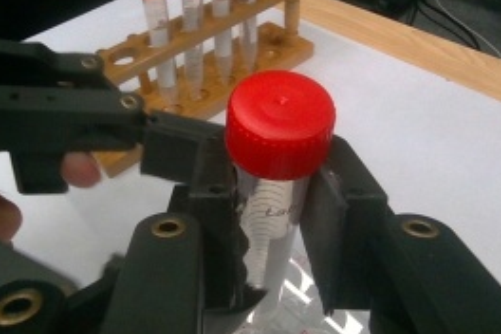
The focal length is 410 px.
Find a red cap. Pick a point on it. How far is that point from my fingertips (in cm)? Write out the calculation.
Where the fingertips would meet: pixel (261, 166), depth ≈ 11.2 cm
Red cap: pixel (281, 109), depth ≈ 6.8 cm
Forward = object depth - fingertip depth = 6.8 - 11.2 = -4.4 cm
Right of the fingertips ≈ 0.0 cm
Down from the fingertips ≈ -1.2 cm
Total distance = √(forward² + right² + down²) = √((-4.4)² + 0.0² + (-1.2)²) = 4.6 cm
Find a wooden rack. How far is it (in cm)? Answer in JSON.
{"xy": [135, 61], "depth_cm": 29.2}
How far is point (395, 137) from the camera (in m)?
0.338
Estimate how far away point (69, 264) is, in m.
0.277
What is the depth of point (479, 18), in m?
1.609
